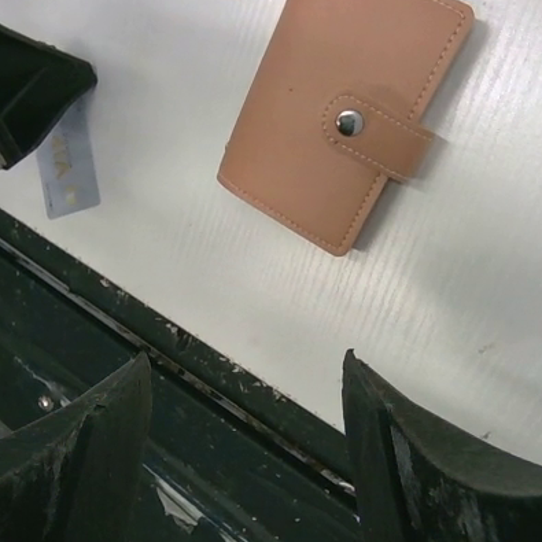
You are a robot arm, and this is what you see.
To be level with the tan-brown leather fold-over card holder at pixel [365, 43], the gripper must still advance 12.5 cm.
Measured along the approach axis, the fingertips are short of the pale grey credit card at pixel [66, 163] by 20.3 cm.
In the left-right direction, the tan-brown leather fold-over card holder at pixel [365, 43] is displaced from the claw by 4.5 cm right.
The side of the gripper that the pale grey credit card at pixel [66, 163] is on is the left.
